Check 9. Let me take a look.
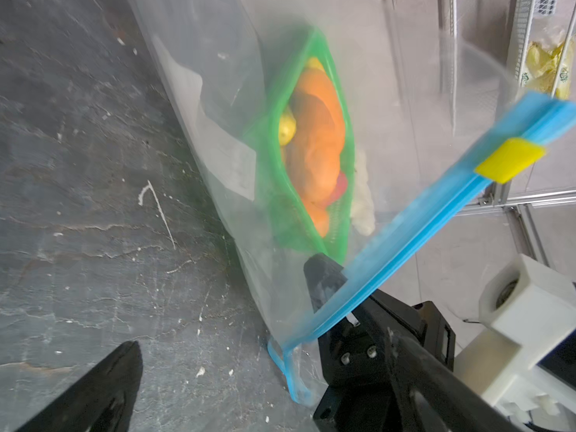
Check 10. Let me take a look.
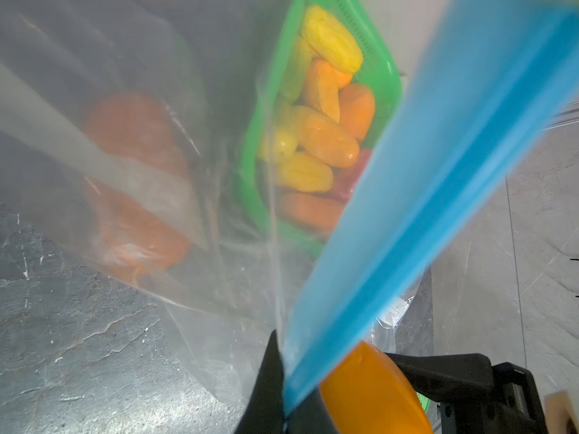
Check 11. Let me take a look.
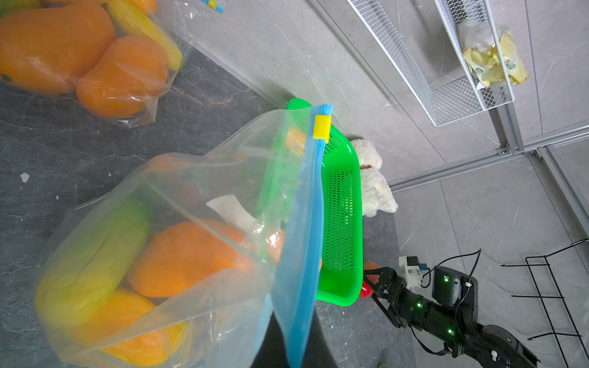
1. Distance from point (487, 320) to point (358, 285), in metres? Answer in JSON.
{"result_m": 0.556}
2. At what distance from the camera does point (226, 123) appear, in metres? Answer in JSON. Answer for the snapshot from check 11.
{"result_m": 0.431}
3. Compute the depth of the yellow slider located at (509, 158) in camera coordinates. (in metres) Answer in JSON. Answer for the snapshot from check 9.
{"result_m": 0.086}
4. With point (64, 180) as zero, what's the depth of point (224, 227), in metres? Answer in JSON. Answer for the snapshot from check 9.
{"result_m": 0.147}
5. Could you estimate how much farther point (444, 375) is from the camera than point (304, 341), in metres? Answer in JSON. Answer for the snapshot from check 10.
{"result_m": 0.081}
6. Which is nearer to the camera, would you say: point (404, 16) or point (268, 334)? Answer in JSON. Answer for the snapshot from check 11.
{"result": "point (268, 334)"}
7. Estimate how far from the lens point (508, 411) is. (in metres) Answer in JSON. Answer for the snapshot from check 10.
{"result_m": 0.154}
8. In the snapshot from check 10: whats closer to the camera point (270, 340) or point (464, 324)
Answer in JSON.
{"result": "point (270, 340)"}
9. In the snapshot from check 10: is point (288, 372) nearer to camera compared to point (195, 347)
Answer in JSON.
{"result": true}
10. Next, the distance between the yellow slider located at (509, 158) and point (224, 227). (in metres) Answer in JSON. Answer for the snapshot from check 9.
{"result_m": 0.285}
